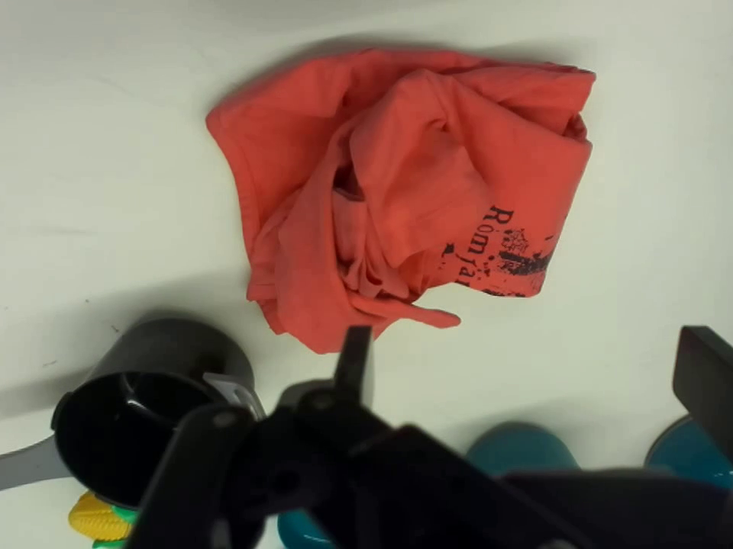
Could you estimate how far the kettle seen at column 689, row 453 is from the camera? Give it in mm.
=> 489
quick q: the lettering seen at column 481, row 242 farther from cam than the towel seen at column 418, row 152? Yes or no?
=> Yes
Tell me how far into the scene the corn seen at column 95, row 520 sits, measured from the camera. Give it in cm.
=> 43.4
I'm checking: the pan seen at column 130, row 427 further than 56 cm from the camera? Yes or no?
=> No
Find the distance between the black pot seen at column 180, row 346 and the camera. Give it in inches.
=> 15.2
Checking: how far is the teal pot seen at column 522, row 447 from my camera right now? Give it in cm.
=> 46.4
